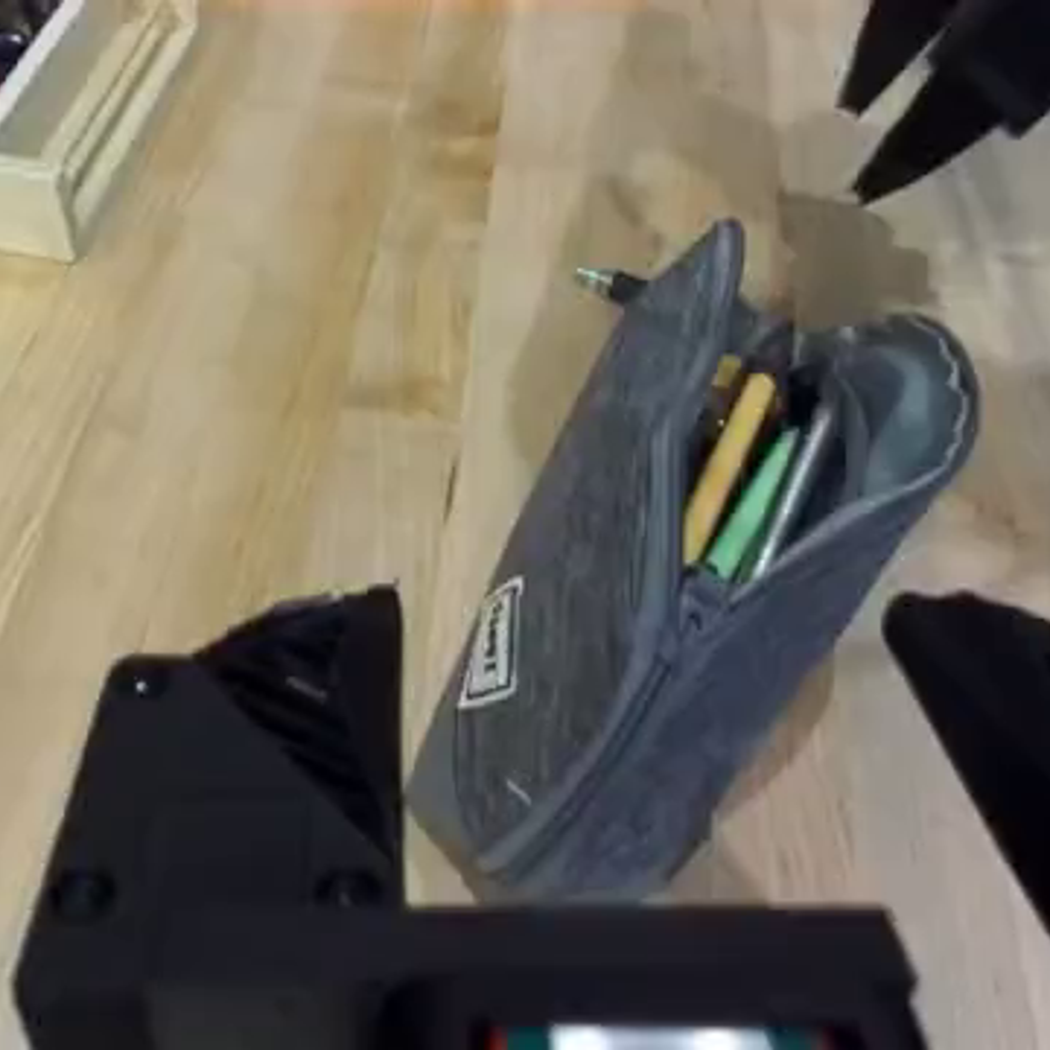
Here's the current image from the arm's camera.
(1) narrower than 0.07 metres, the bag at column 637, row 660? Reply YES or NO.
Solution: NO
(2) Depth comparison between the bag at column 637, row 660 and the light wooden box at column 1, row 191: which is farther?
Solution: the light wooden box
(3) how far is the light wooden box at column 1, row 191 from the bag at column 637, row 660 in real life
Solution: 31.5 centimetres
